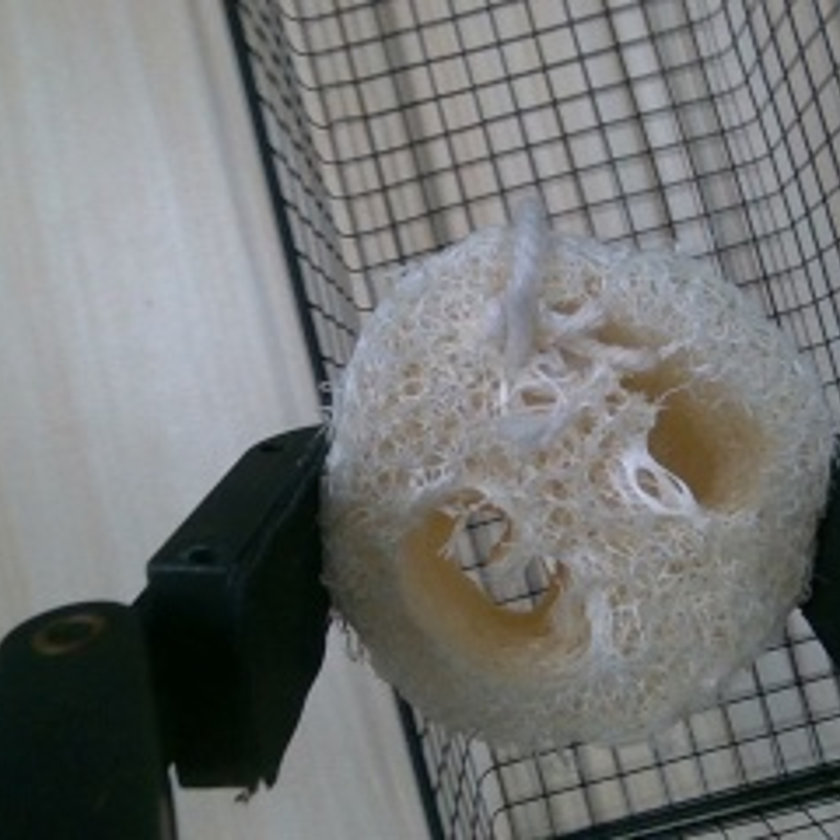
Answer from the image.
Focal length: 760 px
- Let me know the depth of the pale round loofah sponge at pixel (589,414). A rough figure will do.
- Estimated at 8 centimetres.
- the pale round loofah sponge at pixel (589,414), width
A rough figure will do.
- 6 centimetres, roughly.
